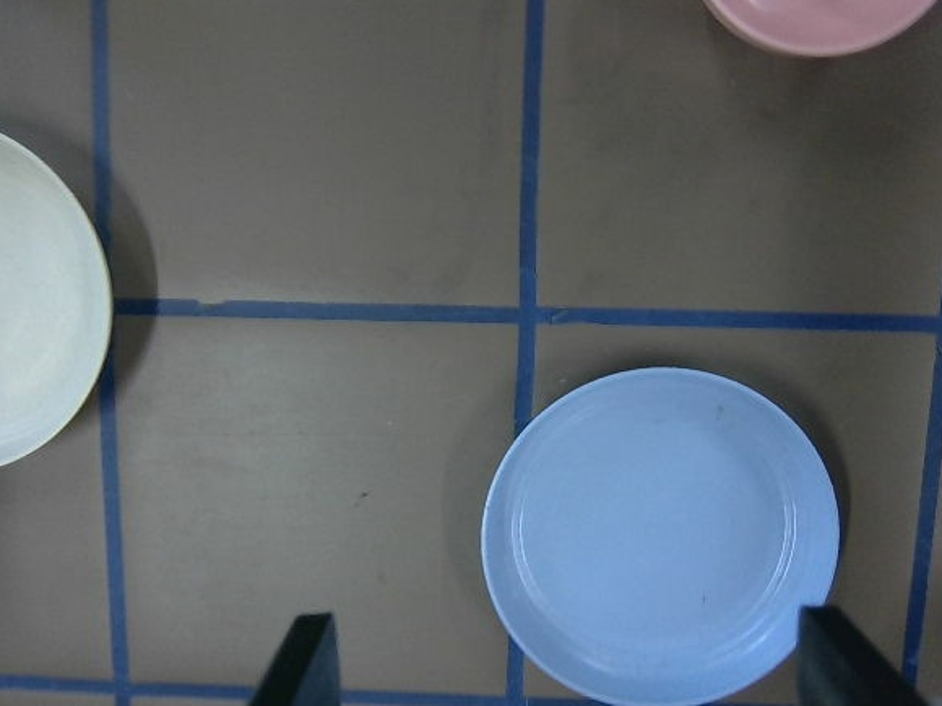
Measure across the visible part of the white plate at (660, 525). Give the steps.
Real size ≈ 20.2 cm
Edges: (564, 681), (754, 391)
Size in the image = √((754 - 564)² + (681 - 391)²) = 347 px
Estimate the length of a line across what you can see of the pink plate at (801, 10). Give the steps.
Real size ≈ 10.4 cm
Edges: (713, 11), (924, 11)
Size in the image = 924 - 713 = 211 px
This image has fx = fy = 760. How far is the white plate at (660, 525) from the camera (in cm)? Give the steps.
Depth = focal length × real size / size in the image = 760 × 20.2 / 347 = 44.2 cm
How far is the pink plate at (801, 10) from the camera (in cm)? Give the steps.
Depth = focal length × real size / size in the image = 760 × 10.4 / 211 = 37.5 cm
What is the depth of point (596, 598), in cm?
45.4
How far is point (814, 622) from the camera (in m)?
0.14
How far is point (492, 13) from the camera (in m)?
0.42
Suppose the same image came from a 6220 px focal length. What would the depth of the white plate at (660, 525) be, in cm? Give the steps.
Depth = focal length × real size / size in the image = 6220 × 20.2 / 347 = 362.1 cm
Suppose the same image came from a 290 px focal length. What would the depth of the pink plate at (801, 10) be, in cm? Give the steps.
Depth = focal length × real size / size in the image = 290 × 10.4 / 211 = 14.3 cm
